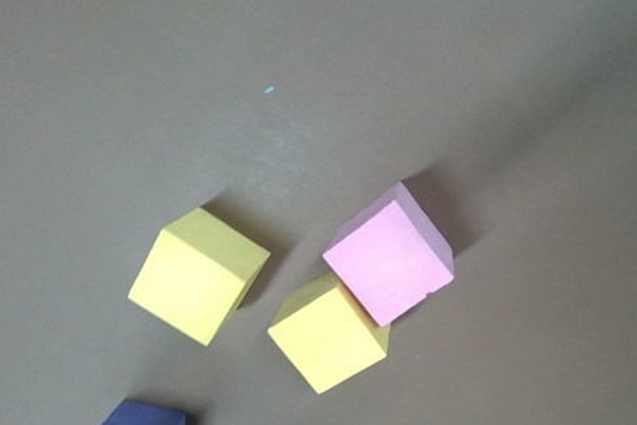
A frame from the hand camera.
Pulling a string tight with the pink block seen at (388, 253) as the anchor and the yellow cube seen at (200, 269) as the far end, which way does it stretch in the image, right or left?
Left
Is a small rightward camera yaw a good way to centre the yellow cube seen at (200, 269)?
No
